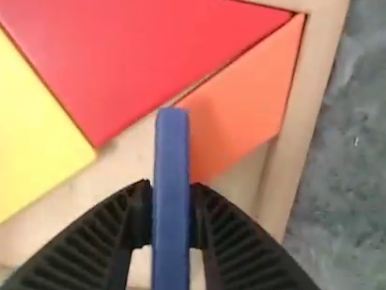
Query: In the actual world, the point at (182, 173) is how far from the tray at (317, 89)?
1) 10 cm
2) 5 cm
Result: 2) 5 cm
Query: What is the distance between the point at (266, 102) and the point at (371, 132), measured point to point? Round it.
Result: 4 cm.
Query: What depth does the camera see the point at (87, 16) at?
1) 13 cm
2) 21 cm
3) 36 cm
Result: 1) 13 cm
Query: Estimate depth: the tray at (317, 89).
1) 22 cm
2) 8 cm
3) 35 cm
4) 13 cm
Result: 4) 13 cm
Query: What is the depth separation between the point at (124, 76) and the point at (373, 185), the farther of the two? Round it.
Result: 2 cm.
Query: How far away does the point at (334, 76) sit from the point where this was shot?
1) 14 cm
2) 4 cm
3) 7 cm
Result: 1) 14 cm
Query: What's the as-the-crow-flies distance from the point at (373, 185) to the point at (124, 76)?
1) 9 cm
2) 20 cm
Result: 1) 9 cm
